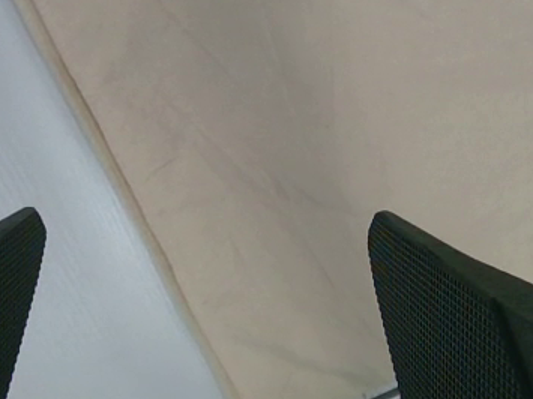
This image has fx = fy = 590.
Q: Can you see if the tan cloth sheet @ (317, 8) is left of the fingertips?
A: no
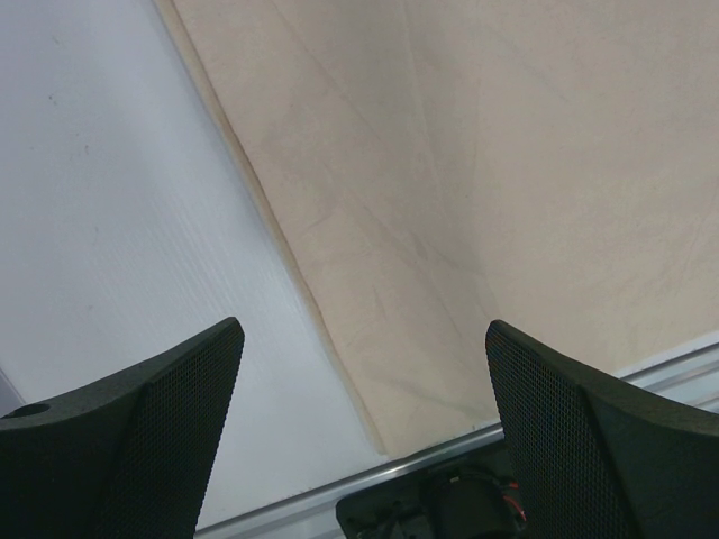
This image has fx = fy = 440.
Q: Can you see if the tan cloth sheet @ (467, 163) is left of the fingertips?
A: no
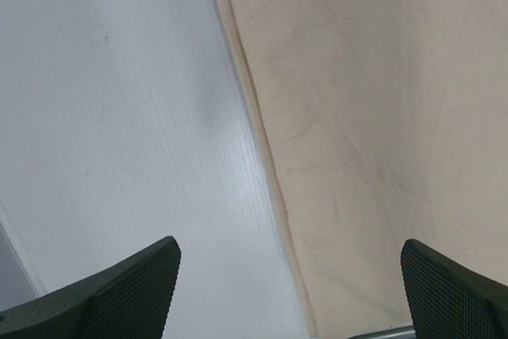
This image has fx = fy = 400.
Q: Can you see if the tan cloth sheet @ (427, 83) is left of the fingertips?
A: no
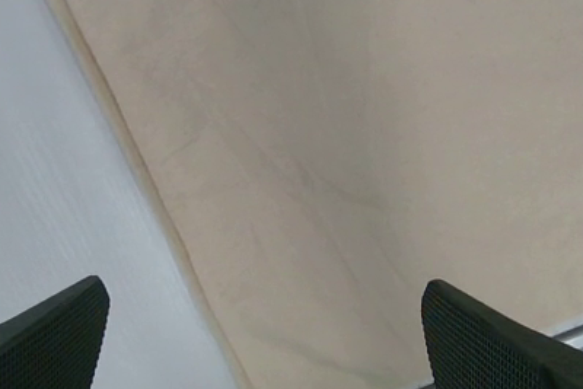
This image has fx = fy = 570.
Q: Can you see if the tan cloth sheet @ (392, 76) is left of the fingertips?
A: no
